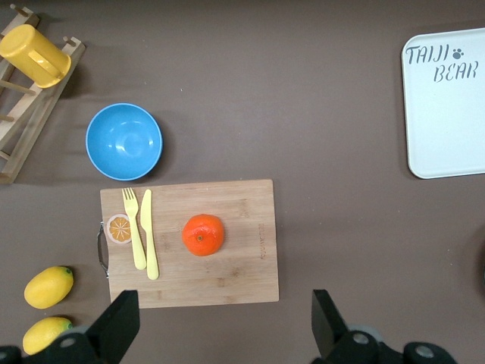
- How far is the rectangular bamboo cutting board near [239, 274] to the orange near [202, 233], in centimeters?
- The rectangular bamboo cutting board near [239, 274] and the orange near [202, 233] are 12.8 cm apart.
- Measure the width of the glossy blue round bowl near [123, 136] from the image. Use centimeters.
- The true width of the glossy blue round bowl near [123, 136] is 13.1 cm.
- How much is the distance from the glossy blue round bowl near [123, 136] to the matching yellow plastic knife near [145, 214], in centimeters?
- The distance separating the glossy blue round bowl near [123, 136] and the matching yellow plastic knife near [145, 214] is roughly 15.3 cm.
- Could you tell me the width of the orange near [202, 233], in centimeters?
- The real-world width of the orange near [202, 233] is close to 7.2 cm.
